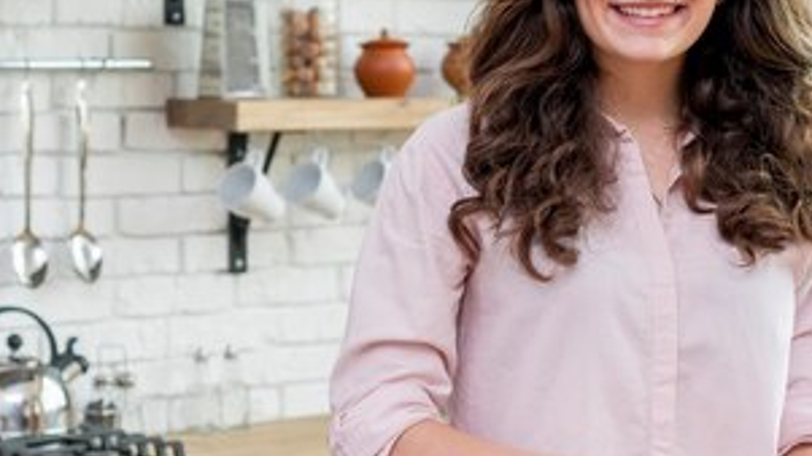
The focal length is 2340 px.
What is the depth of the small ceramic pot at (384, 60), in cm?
443.8
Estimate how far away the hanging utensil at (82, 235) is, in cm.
418.8
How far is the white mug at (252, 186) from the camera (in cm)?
430.5
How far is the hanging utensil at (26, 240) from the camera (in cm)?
411.7
